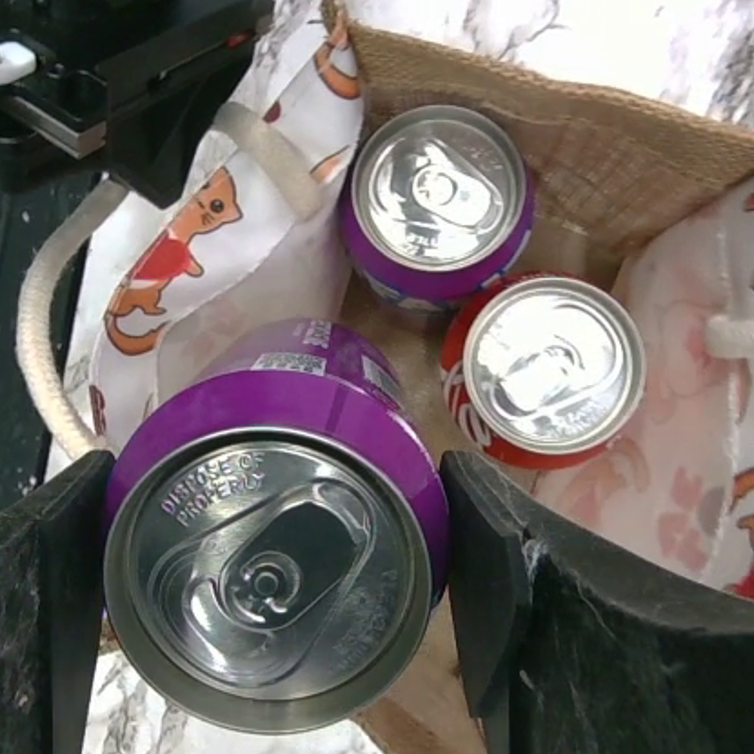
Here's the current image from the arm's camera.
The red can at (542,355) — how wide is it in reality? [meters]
0.060 m
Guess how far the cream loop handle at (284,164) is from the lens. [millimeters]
206 mm
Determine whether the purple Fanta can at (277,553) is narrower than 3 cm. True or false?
false
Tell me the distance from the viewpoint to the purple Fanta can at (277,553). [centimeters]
11.2 cm
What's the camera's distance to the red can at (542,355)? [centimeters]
21.5 cm
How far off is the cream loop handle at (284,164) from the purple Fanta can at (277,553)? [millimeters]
129 mm
